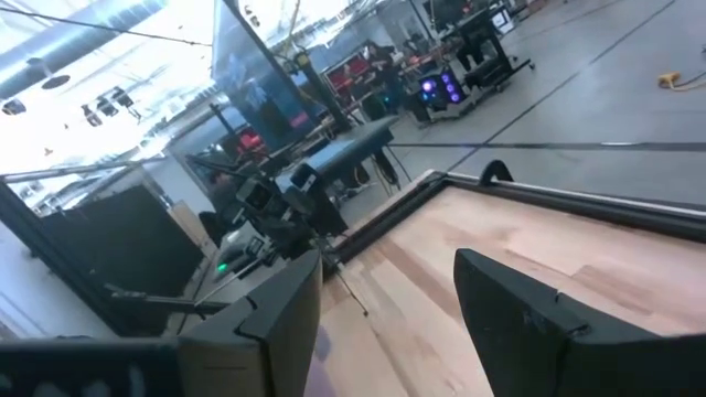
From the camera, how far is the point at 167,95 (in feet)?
14.33

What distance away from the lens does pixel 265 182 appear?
63.7cm

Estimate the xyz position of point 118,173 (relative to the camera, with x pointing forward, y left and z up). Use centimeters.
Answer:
(426.4, 282.1, 31.7)

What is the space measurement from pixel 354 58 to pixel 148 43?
8.238ft

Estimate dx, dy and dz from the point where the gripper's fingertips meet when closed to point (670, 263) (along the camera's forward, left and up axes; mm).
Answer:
(253, -313, -46)

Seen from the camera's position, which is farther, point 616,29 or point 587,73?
point 616,29

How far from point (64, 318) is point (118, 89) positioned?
9.206 ft

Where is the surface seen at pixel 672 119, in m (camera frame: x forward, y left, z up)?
(2.198, -1.978, 0.499)

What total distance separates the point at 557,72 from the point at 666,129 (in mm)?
2276

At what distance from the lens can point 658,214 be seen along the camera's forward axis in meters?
0.40

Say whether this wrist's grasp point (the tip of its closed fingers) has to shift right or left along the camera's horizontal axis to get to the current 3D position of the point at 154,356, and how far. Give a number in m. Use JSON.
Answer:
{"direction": "left", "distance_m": 0.031}

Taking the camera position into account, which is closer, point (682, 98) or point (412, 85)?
point (682, 98)

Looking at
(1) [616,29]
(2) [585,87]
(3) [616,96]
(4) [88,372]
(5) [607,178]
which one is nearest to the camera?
(4) [88,372]

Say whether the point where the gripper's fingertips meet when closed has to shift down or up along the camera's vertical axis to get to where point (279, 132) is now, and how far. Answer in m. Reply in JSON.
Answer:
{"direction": "up", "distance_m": 0.253}

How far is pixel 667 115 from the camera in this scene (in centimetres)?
226.4

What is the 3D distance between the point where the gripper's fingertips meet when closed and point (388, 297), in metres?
0.51

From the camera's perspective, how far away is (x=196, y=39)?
4.34 metres

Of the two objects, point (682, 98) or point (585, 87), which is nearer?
point (682, 98)

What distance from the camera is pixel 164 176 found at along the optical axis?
4499 mm

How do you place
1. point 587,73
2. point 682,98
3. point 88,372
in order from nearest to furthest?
point 88,372, point 682,98, point 587,73

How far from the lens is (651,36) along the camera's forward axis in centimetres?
345.8

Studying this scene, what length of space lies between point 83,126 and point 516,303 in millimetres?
5208

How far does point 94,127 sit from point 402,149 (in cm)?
385.5

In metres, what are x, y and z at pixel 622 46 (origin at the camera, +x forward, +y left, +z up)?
(3.668, -2.788, 1.587)

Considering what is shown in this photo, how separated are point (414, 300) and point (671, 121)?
8.415ft

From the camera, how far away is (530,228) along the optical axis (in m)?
0.54

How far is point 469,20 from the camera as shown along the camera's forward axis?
4709mm
